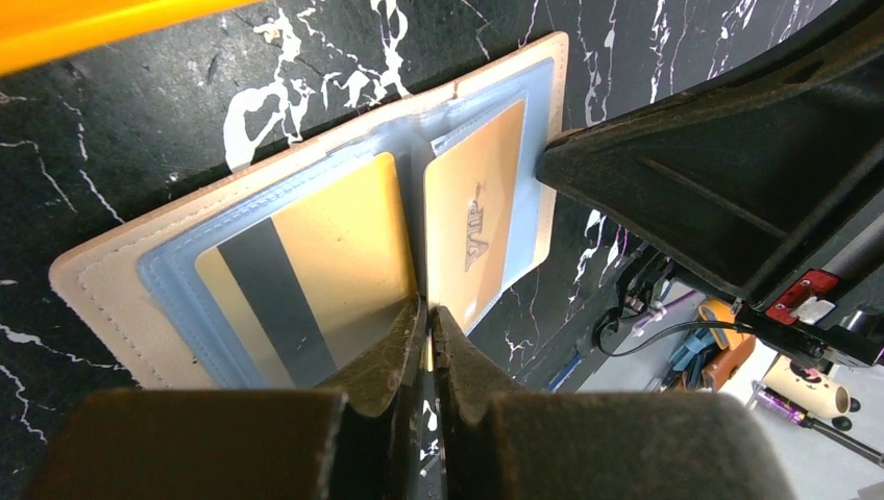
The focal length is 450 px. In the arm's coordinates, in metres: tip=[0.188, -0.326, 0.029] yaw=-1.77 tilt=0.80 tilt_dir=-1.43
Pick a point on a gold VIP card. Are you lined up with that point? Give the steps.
Gold VIP card: at (470, 174)
Spot straight below the gripper: (400, 288)
Error right in the picture: about 0.022 m
Error up in the picture: about 0.040 m
Picture right, in the arm's axes = (cos(yaw), sin(yaw)) = (cos(-1.77), sin(-1.77)) = (-0.198, -0.980)
Picture up, in the arm's axes = (-sin(yaw), cos(yaw)) = (0.980, -0.198)
Move = error right * picture right + error up * picture up = 0.022 * (-0.198, -0.980) + 0.040 * (0.980, -0.198) = (0.035, -0.029) m
Goal = tip + move = (0.188, -0.326) + (0.035, -0.029) = (0.223, -0.355) m
Distance to move = sqrt(0.035^2 + (-0.029)^2) = 0.045 m
Lined up (within 0.02 m)? 0.045 >= 0.02, so no
